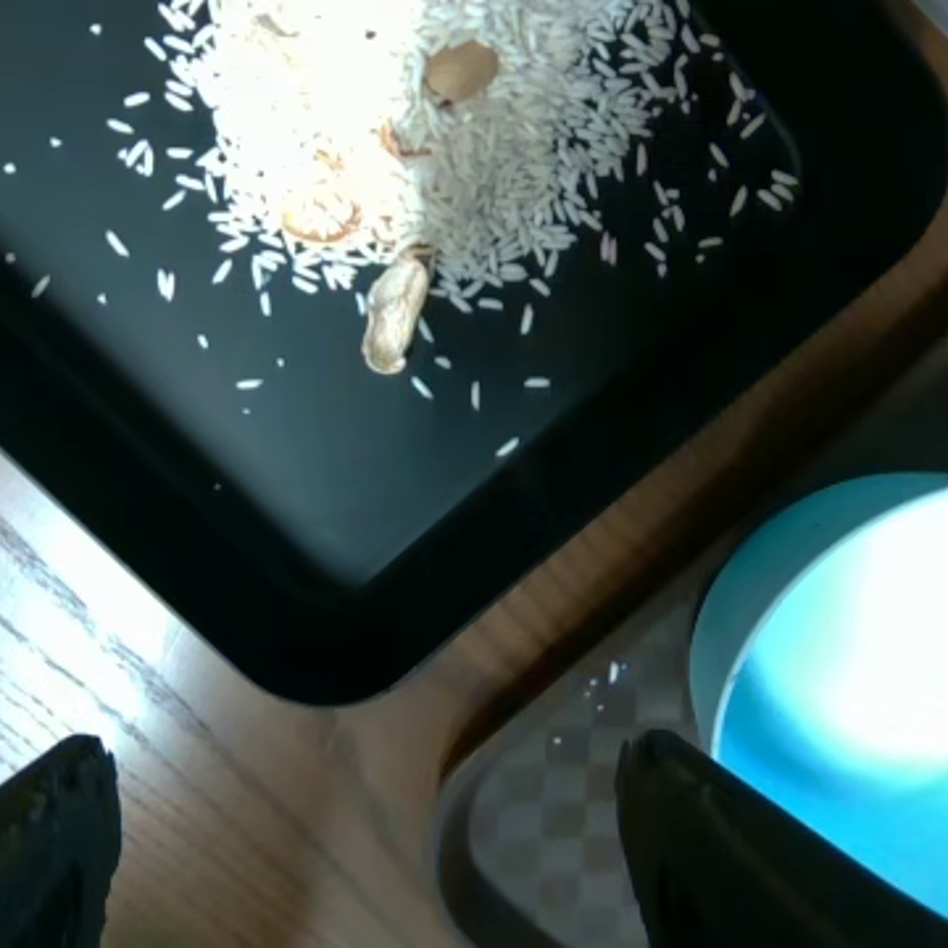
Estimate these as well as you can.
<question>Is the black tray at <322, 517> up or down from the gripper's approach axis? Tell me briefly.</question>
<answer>Move down.</answer>
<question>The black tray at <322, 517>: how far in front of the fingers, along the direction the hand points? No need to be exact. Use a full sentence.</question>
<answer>Along where the gripper points, the separation between its tips and the black tray at <322, 517> is 0.13 meters.</answer>
